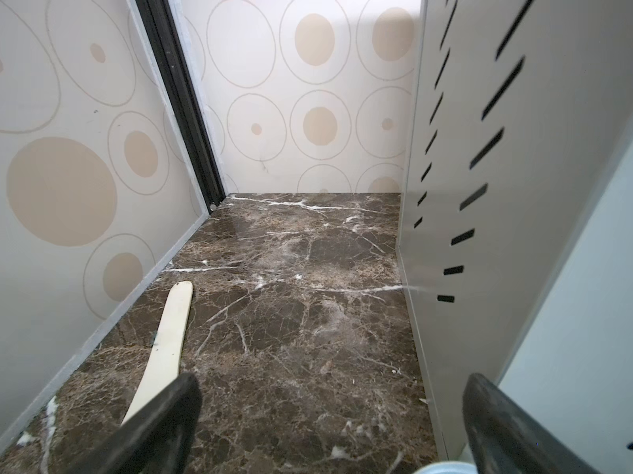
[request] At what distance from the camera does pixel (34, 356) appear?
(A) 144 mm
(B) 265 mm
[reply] (B)
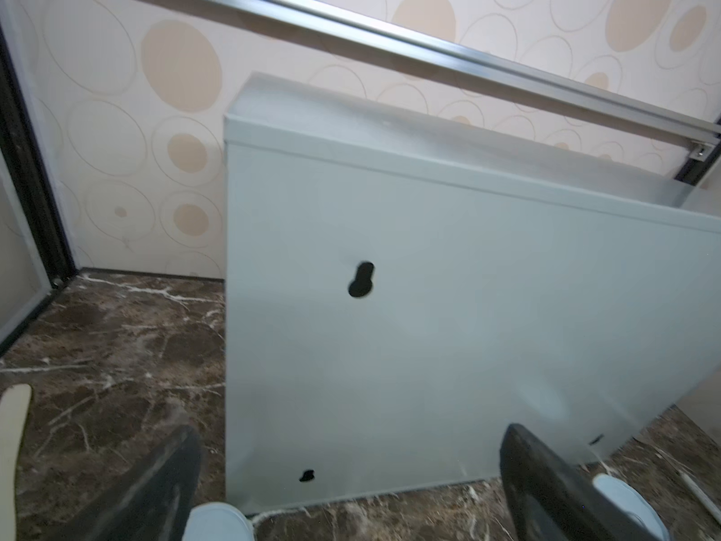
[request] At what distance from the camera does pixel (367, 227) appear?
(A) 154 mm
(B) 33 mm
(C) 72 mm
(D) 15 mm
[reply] (A)
